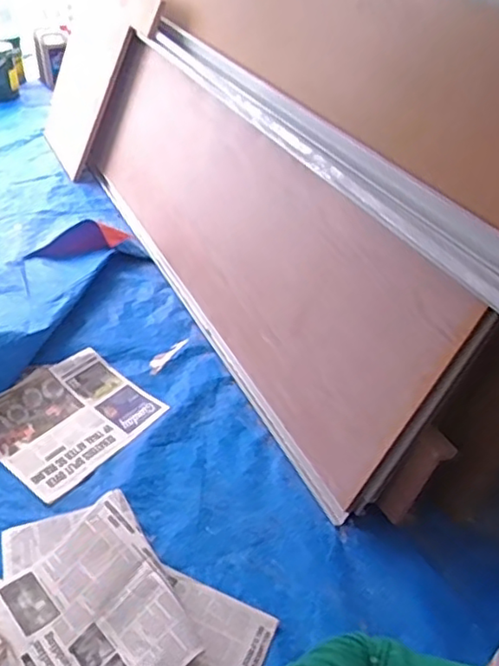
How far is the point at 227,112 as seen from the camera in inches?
57.55

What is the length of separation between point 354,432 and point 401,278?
29.5 cm

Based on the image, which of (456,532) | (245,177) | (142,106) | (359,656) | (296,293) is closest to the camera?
(359,656)

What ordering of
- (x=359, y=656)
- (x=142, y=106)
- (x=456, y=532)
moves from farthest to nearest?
(x=142, y=106) → (x=456, y=532) → (x=359, y=656)

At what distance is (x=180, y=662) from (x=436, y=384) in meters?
0.566

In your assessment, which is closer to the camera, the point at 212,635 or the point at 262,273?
the point at 212,635

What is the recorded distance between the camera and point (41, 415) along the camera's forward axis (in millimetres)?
1270

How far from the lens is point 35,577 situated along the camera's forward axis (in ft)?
3.292

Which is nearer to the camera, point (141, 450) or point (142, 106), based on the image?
point (141, 450)

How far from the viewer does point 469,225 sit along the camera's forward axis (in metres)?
0.962

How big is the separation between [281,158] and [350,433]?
59.0 cm

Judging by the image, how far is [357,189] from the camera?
1092mm

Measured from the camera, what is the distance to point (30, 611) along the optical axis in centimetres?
95.9

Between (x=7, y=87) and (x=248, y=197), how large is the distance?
67.97 inches

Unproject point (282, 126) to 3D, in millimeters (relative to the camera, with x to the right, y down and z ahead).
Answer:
(70, -434, 1291)

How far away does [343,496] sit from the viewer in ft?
3.688

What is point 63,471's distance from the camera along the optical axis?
1181 mm

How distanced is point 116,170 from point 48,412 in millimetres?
1001

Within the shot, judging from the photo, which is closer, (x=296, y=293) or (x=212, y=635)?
(x=212, y=635)

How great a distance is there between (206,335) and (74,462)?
45.4cm

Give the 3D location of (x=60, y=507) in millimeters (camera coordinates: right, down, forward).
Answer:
(-345, 319, 1124)

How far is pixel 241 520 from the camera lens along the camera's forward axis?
3.682ft

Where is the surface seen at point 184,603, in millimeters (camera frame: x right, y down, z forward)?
(-103, 431, 992)
